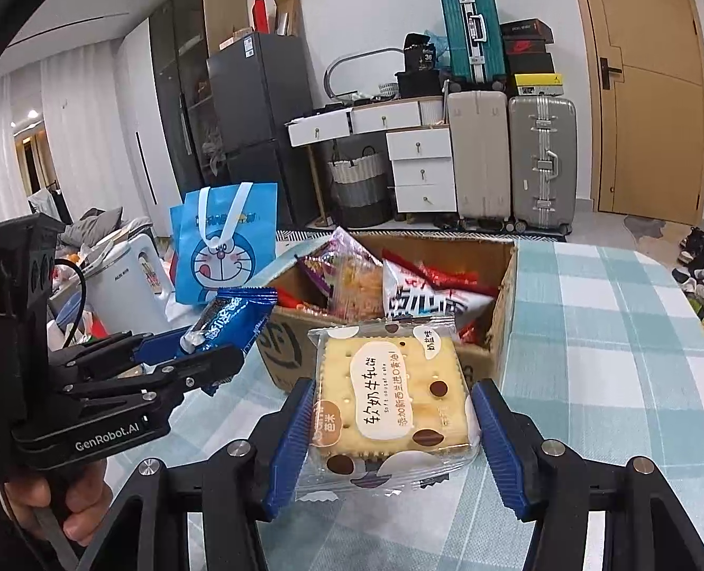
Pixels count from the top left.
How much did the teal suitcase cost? I can't tell the suitcase's price from what I see.
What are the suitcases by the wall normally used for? Carrying belongings when traveling
What distance separates the point at (574, 183) from the camera? [meters] No need to be exact. Leave out the unit. 1.4
How far back from the lens is the point at (402, 223)? [meters] No need to be exact. Leave out the unit. 2.0
In this picture, how far from the camera is the cracker pack @ (391, 400)? [meters] No need to be exact. Leave out the unit. 0.1
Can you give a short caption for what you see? Grippers holding packaged snacks over a checkered tablecloth
